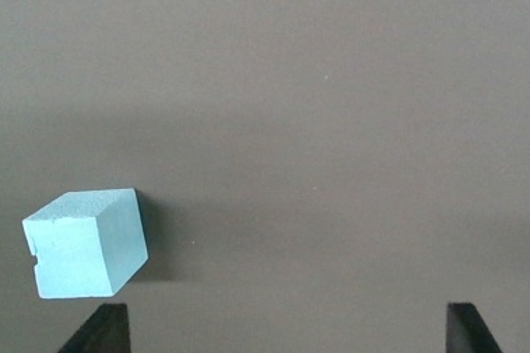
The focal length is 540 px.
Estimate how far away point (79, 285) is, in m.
0.366
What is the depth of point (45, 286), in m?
0.369
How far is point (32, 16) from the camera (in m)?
0.408
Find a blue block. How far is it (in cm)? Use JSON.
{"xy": [87, 237], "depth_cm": 36.0}
